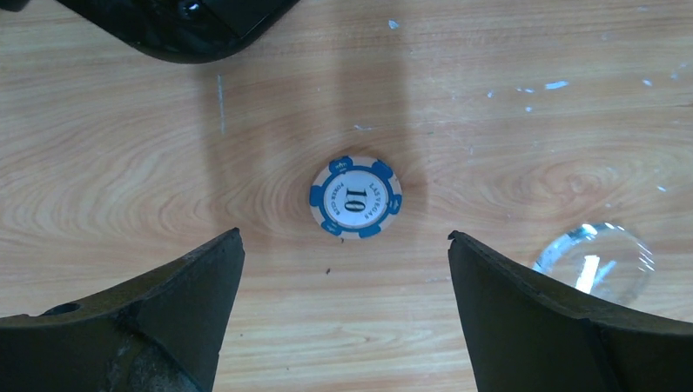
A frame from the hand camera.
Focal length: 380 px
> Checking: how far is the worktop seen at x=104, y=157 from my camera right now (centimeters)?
Approx. 15.1 centimeters.
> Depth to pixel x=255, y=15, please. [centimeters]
Approx. 11.6 centimeters.
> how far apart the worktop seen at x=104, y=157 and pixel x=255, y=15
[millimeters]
Approx. 88 millimeters.
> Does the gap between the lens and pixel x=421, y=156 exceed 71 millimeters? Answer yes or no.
Yes.
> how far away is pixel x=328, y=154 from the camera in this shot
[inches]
Approx. 6.2 inches.
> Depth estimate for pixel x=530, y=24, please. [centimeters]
Approx. 13.8 centimeters.
